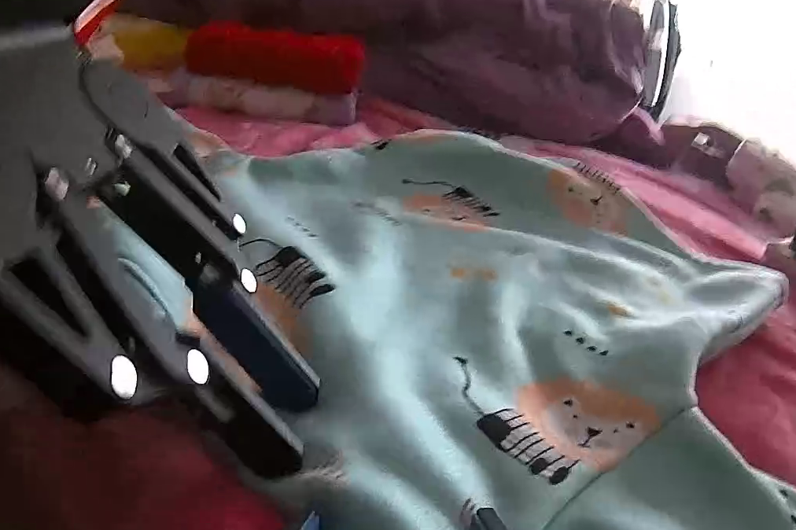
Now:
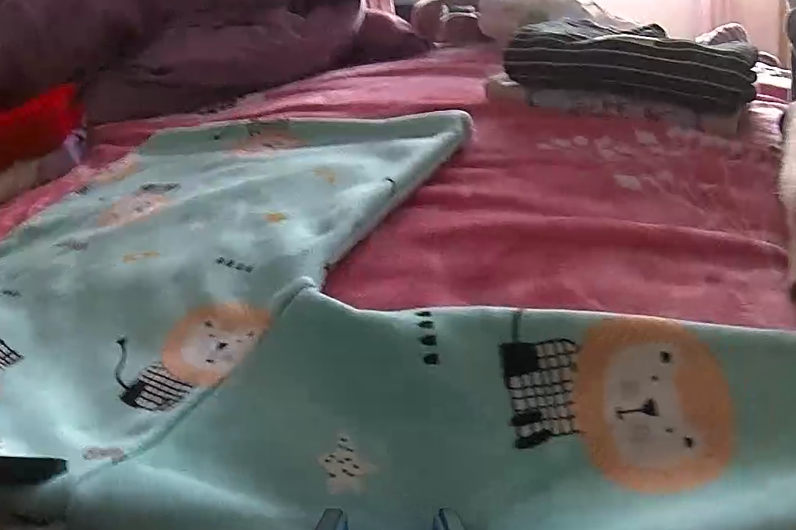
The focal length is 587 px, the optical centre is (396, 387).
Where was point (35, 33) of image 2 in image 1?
out of view
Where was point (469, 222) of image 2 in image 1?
[795, 380]
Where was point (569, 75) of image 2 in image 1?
out of view
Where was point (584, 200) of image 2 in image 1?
out of view
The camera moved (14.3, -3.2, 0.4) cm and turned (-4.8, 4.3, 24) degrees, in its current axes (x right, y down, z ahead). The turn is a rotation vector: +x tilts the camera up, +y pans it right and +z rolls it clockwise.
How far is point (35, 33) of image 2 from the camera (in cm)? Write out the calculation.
Same point in image 1: out of view, so can't triangulate
Depth ≈ 63.9 cm
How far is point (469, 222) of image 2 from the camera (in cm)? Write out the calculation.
Same point in image 1: (795, 380)
Lens distortion: too large to triangulate
Depth ≈ 28.3 cm
